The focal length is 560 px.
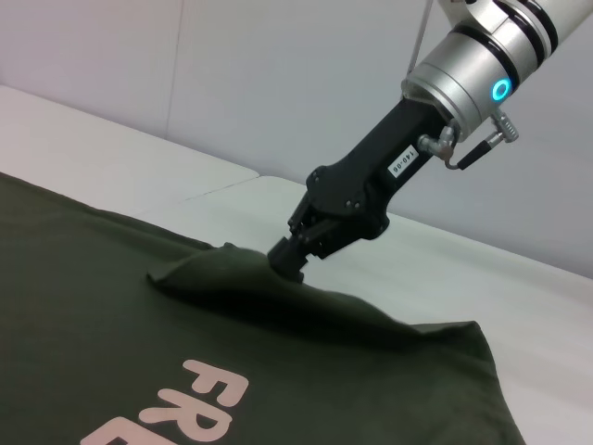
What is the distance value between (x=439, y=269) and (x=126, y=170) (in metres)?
0.43

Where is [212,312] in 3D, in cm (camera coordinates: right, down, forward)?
(-6.2, 6.9, 44.9)

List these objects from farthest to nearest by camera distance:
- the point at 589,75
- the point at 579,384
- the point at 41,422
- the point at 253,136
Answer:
the point at 253,136
the point at 589,75
the point at 579,384
the point at 41,422

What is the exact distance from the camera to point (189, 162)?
87.5cm

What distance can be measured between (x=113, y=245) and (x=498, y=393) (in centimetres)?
35.2

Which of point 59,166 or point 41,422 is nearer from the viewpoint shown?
point 41,422

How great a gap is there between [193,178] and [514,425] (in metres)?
0.55

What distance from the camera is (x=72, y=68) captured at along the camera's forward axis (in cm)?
101.7

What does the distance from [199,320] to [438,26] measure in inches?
21.30

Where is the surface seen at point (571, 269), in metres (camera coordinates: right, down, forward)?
(0.378, 0.059, 0.767)

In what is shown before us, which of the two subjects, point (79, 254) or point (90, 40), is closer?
point (79, 254)

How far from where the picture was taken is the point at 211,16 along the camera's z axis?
0.89m

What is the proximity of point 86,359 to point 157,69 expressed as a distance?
2.259ft

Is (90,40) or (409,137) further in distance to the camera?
(90,40)

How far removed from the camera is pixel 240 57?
88.7 cm

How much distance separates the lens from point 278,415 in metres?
0.35

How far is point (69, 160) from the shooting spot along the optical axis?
0.75m

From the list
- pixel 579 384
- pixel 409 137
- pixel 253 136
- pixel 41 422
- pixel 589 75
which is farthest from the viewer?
pixel 253 136

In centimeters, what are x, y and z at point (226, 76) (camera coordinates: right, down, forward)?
(-10.2, -23.9, 90.5)

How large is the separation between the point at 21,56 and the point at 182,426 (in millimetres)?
949

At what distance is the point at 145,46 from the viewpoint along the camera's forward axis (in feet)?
3.11

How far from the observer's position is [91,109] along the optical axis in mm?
1026

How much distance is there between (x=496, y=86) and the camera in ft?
1.25
